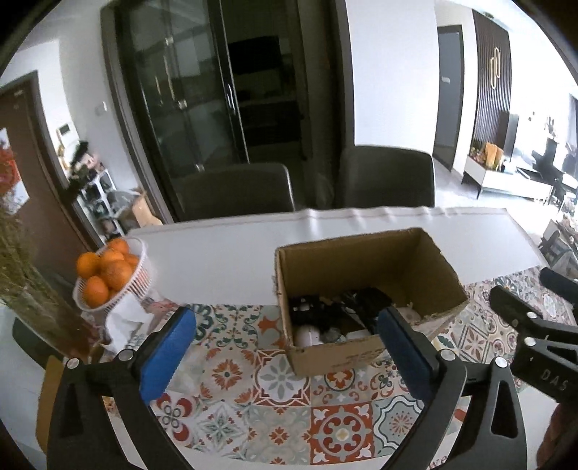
> What's the camera depth reading for pixel 449,104 (mm)? No need to be exact.
2158
> Compute the depth of pixel 421,188 in camera coordinates. [mm] No need to be exact.
705
> between pixel 201,294 and pixel 467,335 which is further from camera
pixel 201,294
> Along the viewing direction, how far away is pixel 423,293 (mm)? No need to be exact.
319
> What's the distance from my viewpoint to pixel 198,307 (mm)? No need to be exact.
431
> distance from camera to pixel 408,238 (mm)? No need to be exact.
314
